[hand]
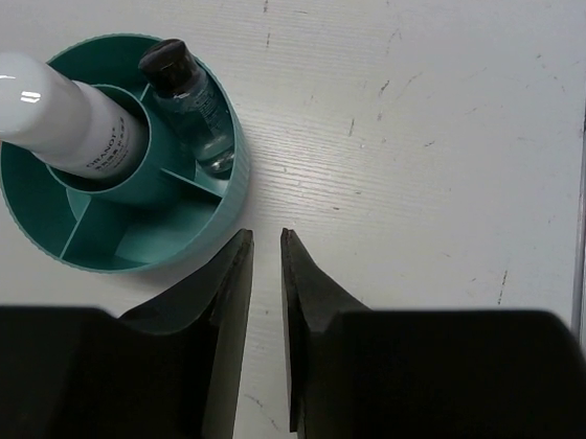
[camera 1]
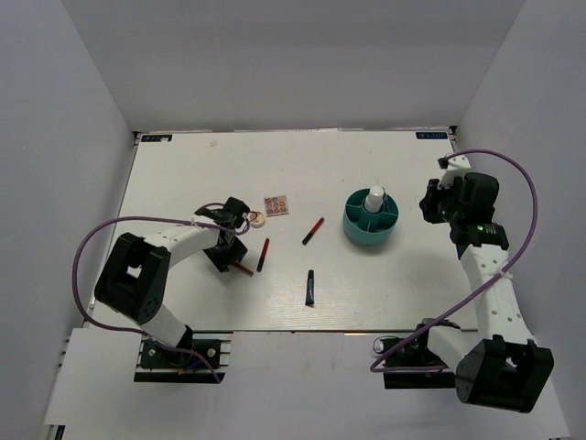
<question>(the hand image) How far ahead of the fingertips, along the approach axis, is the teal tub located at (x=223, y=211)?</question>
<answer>71 mm</answer>
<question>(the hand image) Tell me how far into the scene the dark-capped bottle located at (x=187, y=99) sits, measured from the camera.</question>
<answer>242 mm</answer>
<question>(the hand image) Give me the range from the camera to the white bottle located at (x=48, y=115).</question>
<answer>160 mm</answer>
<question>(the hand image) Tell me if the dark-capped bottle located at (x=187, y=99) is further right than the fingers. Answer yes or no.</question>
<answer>No</answer>
